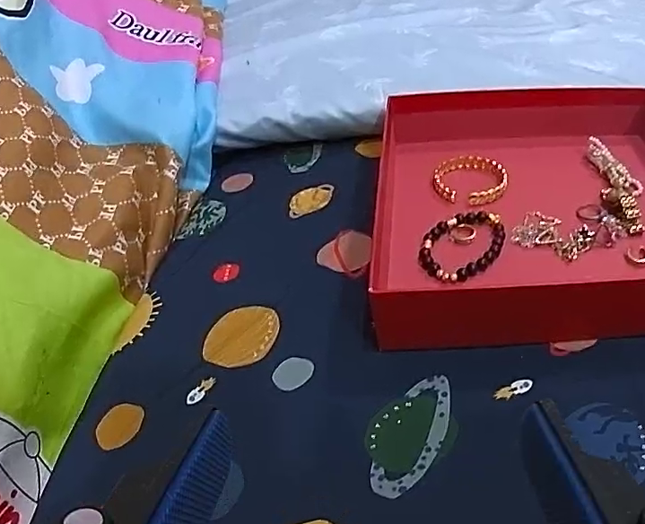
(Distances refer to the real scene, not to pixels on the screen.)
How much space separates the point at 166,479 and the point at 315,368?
0.760ft

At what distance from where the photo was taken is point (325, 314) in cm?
34.8

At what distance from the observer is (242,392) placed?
31.4cm

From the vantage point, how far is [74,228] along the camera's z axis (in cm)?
38.6

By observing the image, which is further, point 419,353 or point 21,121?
point 21,121

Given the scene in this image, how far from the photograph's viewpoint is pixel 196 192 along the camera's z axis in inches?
19.34

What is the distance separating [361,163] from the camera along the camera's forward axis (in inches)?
18.79

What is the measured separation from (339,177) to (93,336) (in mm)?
239

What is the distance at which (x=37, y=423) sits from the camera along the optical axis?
29.6cm

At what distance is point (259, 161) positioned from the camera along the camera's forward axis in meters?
0.519

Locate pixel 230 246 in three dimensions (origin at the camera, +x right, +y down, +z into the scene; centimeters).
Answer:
(-7.2, -1.2, 42.7)

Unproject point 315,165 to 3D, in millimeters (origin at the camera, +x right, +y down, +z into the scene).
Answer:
(-7, -86, 489)

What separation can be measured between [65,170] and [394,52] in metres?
0.354

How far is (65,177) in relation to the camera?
0.413 m

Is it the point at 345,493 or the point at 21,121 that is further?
the point at 21,121

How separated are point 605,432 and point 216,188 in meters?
0.381

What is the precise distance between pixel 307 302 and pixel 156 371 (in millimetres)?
108

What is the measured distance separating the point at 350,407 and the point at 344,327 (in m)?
0.060

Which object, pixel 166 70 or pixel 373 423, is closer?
pixel 373 423

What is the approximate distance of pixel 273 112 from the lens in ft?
1.640

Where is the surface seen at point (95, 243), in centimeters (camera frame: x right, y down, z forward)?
(-16.8, -1.4, 38.3)

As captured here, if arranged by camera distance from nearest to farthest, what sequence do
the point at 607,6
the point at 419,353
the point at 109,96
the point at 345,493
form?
the point at 345,493 → the point at 419,353 → the point at 109,96 → the point at 607,6

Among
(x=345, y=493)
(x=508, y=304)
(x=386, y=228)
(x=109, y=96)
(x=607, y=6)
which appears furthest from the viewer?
(x=607, y=6)
